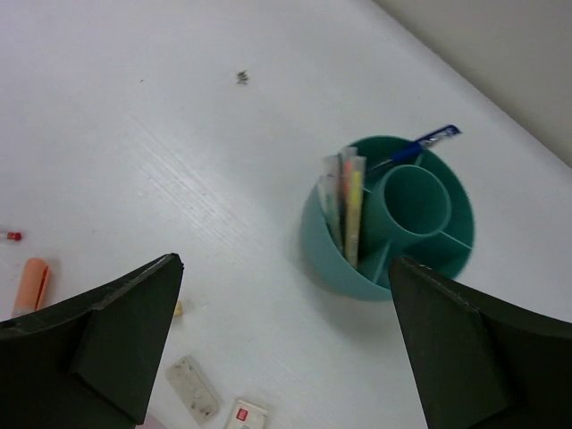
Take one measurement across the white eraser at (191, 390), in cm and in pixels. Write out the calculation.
Physical size ≈ 2.5 cm
Edges: (180, 398), (206, 381)
Size in pixels = sqrt((206 - 180)^2 + (398 - 381)^2) = 31 px
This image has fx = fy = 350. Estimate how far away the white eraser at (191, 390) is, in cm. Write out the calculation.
Distance = focal length * physical size / size in pixels = 350 * 2.5 / 31 = 28.2 cm
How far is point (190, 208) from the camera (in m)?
0.362
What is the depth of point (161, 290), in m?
0.128
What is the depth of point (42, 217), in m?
0.329
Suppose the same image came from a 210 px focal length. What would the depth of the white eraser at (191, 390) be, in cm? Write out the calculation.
Distance = focal length * physical size / size in pixels = 210 * 2.5 / 31 = 16.9 cm
